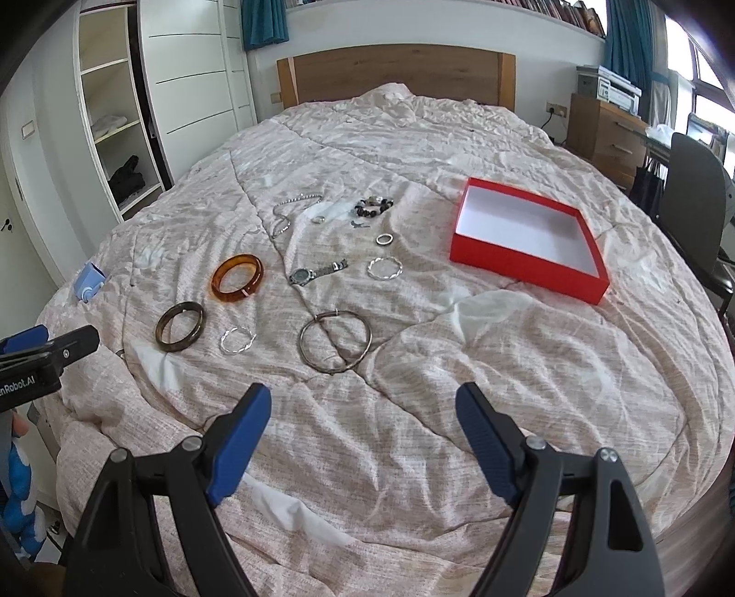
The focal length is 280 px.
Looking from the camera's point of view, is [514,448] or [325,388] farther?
[325,388]

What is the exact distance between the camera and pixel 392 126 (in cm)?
92.7

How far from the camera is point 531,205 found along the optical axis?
15.35 inches

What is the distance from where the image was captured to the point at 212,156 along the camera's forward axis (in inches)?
36.46

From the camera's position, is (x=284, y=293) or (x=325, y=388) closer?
(x=325, y=388)

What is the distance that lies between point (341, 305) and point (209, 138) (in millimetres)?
1603

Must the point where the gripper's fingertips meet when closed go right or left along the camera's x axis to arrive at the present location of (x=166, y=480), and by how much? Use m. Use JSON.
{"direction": "left", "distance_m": 0.052}

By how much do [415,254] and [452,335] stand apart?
117 mm

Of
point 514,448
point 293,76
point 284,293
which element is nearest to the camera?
point 514,448

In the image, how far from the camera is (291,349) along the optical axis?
0.26 metres

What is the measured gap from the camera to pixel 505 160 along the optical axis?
0.61 meters

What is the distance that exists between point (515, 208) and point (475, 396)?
1.409 ft

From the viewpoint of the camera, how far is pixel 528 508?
4.4 centimetres

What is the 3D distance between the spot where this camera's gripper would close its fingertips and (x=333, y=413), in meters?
0.09

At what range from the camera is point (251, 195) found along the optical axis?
517mm

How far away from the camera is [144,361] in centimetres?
24.3

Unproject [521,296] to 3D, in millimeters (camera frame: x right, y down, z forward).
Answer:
(154, -12, 244)

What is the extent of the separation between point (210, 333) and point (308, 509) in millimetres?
216

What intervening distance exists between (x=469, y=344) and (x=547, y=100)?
2076 millimetres

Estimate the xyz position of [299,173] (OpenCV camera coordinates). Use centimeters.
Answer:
(-14.4, -30.3, 56.7)

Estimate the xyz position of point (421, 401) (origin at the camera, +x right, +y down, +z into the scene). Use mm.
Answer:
(42, 67, 195)

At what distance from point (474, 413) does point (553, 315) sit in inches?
7.90

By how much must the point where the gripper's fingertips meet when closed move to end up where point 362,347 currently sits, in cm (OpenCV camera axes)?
(-0.3, -0.2, 12.4)

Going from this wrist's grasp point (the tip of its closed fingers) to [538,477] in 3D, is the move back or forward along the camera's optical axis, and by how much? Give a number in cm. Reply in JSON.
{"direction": "back", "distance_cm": 7.7}

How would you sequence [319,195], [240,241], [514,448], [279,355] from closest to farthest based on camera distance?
[514,448] < [279,355] < [240,241] < [319,195]

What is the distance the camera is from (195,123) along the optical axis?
42.48 inches
